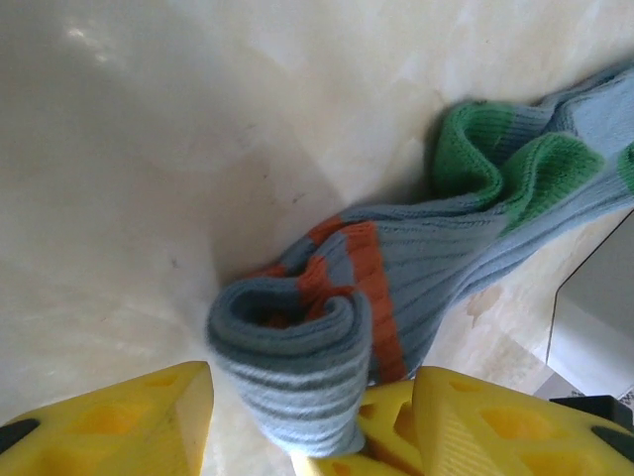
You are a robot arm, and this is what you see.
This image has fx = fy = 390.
[INFO] Euclidean distance to the sock at (342, 317) from fingertips: 2 centimeters
